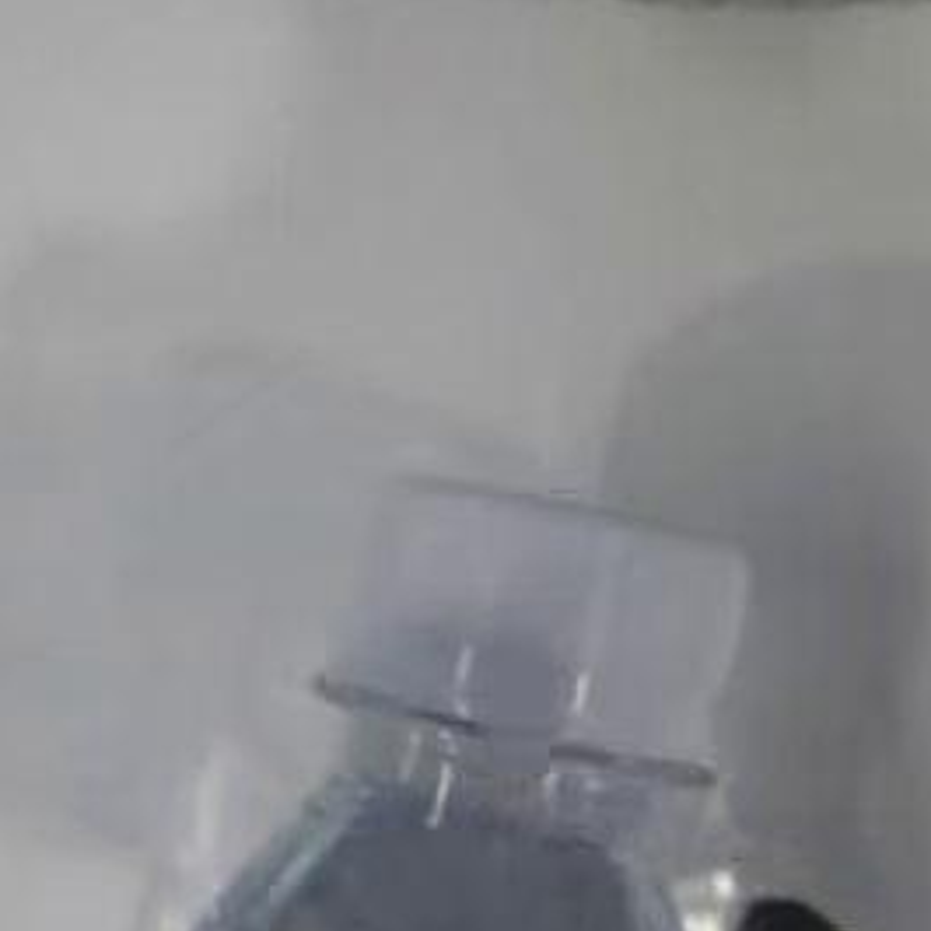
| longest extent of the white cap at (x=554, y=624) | 0.037 meters. |
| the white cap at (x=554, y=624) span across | 0.023 meters. |
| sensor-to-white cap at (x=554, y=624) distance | 0.167 meters. |
